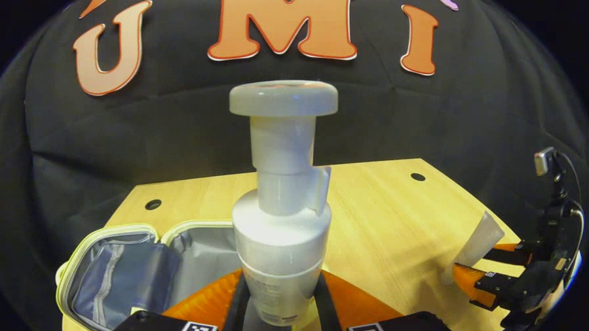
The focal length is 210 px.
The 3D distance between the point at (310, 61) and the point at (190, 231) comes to 53.3 cm.
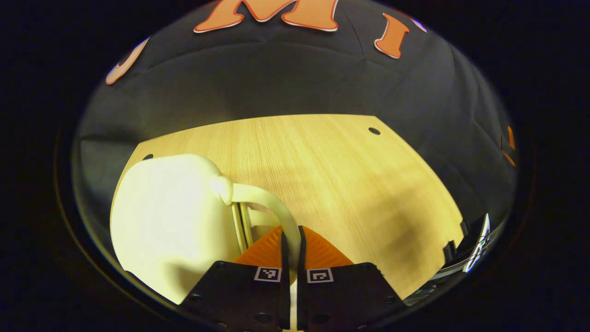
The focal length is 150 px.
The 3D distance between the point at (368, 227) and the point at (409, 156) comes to 40.8 cm.
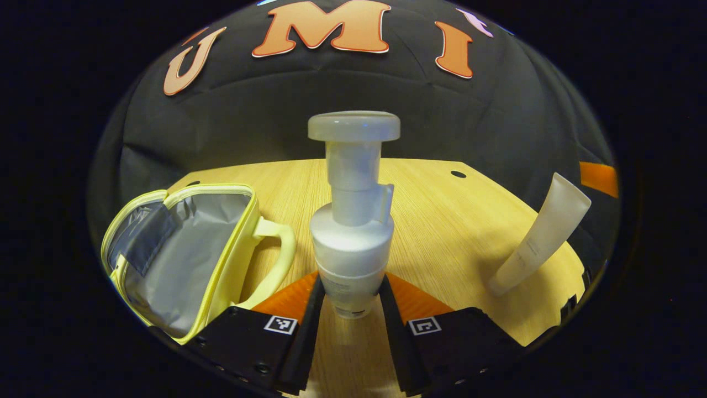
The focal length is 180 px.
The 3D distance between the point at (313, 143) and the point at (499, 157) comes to 86.4 cm.
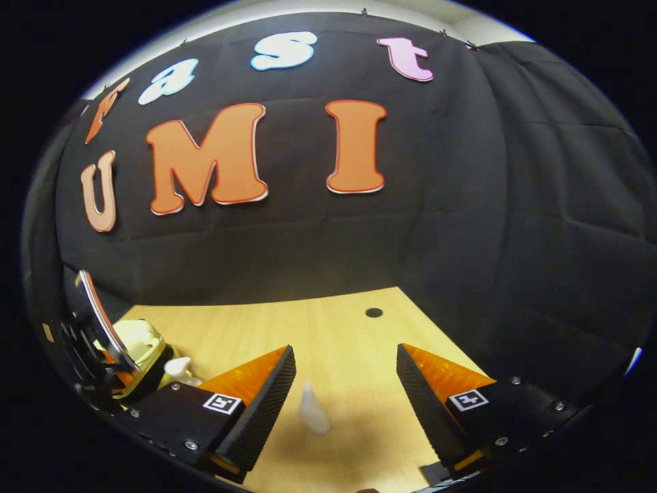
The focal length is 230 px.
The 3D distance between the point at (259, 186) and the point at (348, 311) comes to 46.5 cm.
